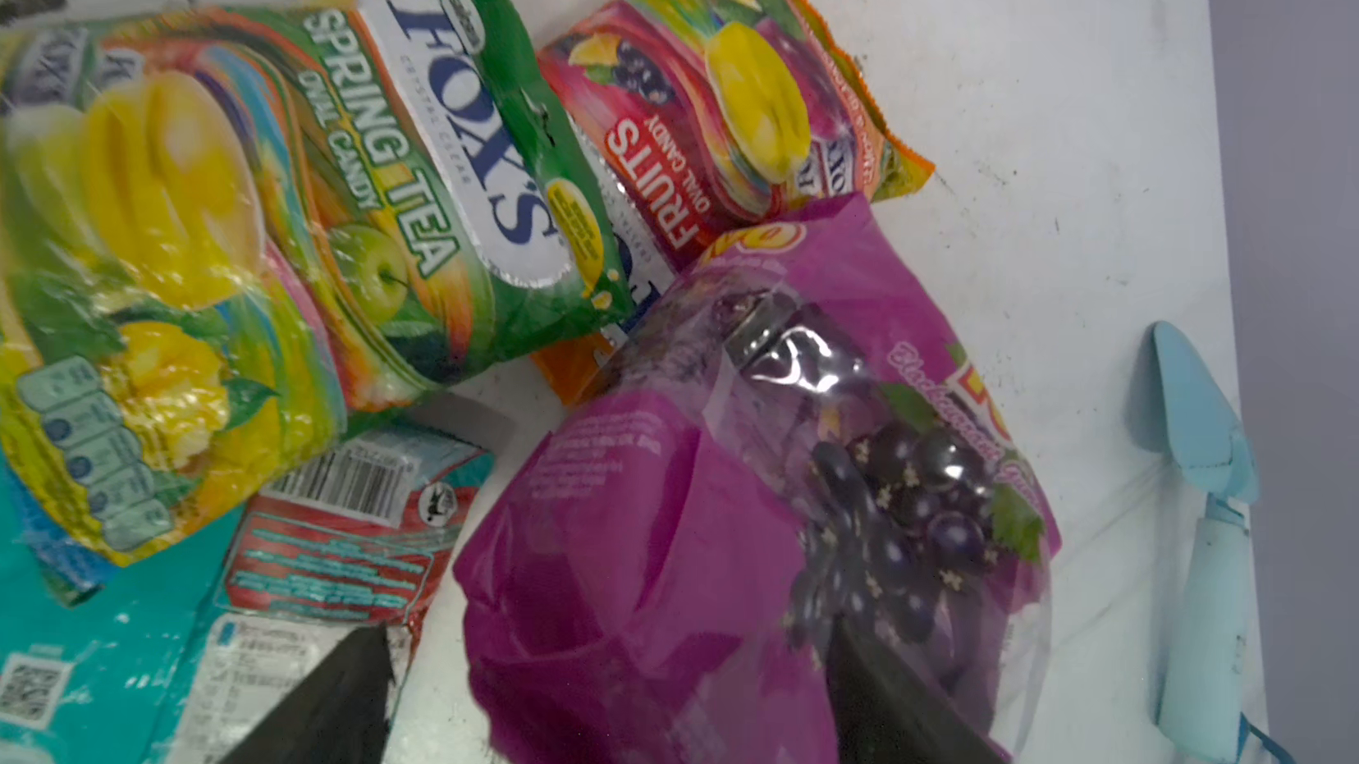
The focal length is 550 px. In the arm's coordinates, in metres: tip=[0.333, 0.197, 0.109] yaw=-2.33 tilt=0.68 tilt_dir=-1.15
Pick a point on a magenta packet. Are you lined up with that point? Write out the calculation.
Magenta packet: at (634, 523)
Where the gripper would land, going straight down: (607, 651)
Gap right in the image: about 0.006 m
Gap up in the image: about 0.020 m
Image right, in the arm's axes = (cos(yaw), sin(yaw)) = (cos(-2.33), sin(-2.33)) = (-0.688, -0.725)
Image up, in the arm's axes = (-sin(yaw), cos(yaw)) = (0.725, -0.688)
Move = gap right * image right + gap up * image up = 0.006 * (-0.688, -0.725) + 0.020 * (0.725, -0.688) = (0.010, -0.018) m
Target = tip + move = (0.333, 0.197) + (0.010, -0.018) = (0.343, 0.179) m
Distance to move = sqrt(0.010^2 + (-0.018)^2) = 0.021 m
Lined up (within 0.02 m)? 0.021 >= 0.02, so no
